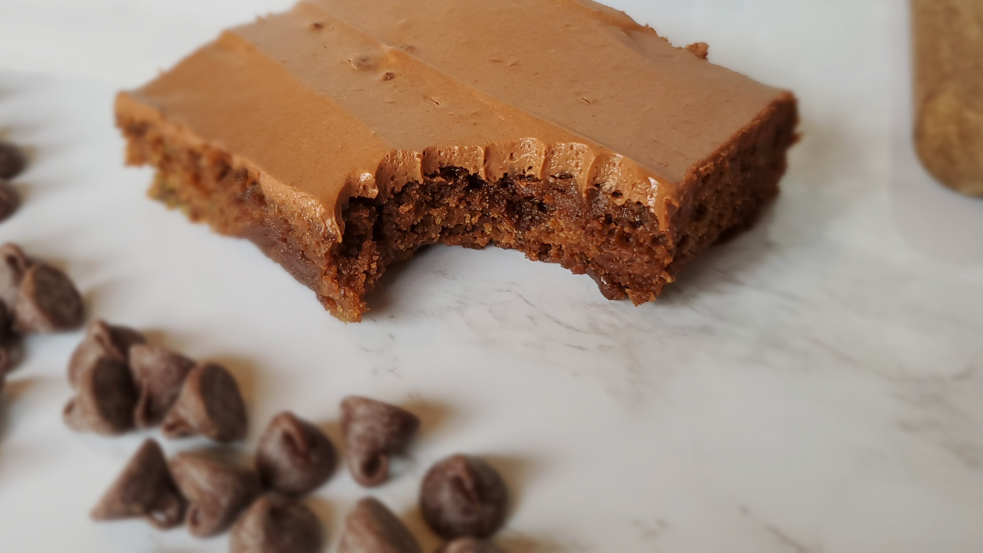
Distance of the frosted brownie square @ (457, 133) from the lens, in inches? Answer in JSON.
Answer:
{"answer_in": 7.2}
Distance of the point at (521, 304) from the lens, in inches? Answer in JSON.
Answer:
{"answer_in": 7.7}
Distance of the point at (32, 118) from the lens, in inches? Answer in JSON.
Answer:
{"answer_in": 9.0}
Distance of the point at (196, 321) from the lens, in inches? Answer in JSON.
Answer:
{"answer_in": 7.7}
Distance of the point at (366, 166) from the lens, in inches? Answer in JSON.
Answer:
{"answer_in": 7.2}
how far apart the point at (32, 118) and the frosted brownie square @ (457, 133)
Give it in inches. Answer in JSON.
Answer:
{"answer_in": 3.2}
